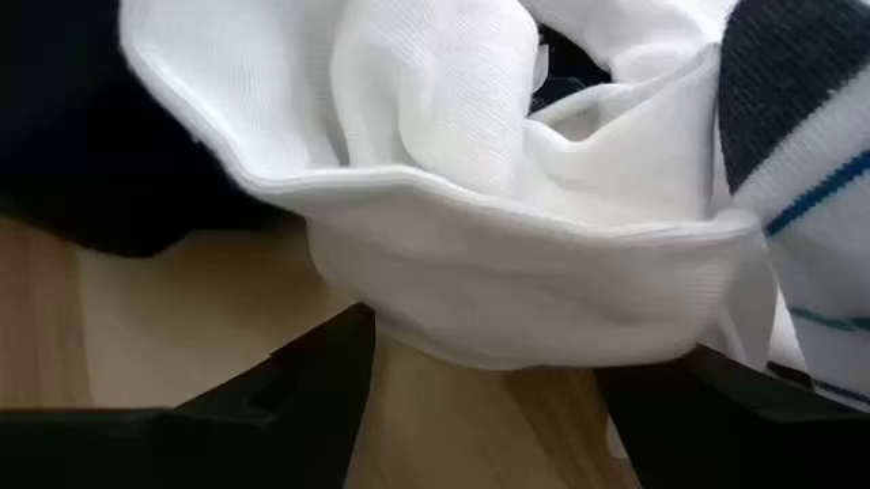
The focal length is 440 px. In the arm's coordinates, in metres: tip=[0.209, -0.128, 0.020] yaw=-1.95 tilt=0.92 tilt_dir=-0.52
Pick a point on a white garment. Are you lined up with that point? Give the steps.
White garment: at (530, 245)
Going straight down, the gripper lands at: (479, 325)
Gap right in the image ≈ -0.005 m (measured parallel to the ground, though from here the point appears right of the landing spot)
Gap up in the image ≈ -0.009 m (measured parallel to the ground, though from here the point appears above the landing spot)
Image right, in the arm's axes = (cos(yaw), sin(yaw)) = (cos(-1.95), sin(-1.95)) = (-0.370, -0.929)
Image up, in the arm's axes = (-sin(yaw), cos(yaw)) = (0.929, -0.370)
Move = gap right × image right + gap up × image up = -0.005 × (-0.370, -0.929) + (-0.009) × (0.929, -0.370) = (-0.007, 0.008) m
Goal = tip + move = (0.209, -0.128) + (-0.007, 0.008) = (0.202, -0.120) m
Distance to move = √((-0.007)² + 0.008²) = 0.011 m
Lined up (within 0.02 m)? 0.011 < 0.02, so yes
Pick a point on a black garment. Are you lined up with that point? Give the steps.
Black garment: at (110, 178)
Going straight down, the gripper lands at: (479, 325)
Gap right in the image ≈ -0.080 m
Gap up in the image ≈ 0.015 m
Image right, in the arm's axes = (cos(yaw), sin(yaw)) = (cos(-1.95), sin(-1.95)) = (-0.370, -0.929)
Image up, in the arm's axes = (-sin(yaw), cos(yaw)) = (0.929, -0.370)
Move = gap right × image right + gap up × image up = -0.080 × (-0.370, -0.929) + 0.015 × (0.929, -0.370) = (0.044, 0.069) m
Goal = tip + move = (0.209, -0.128) + (0.044, 0.069) = (0.253, -0.059) m
Distance to move = √(0.044² + 0.069²) = 0.082 m
Lined up (within 0.02 m)? 0.082 ≥ 0.02, so no
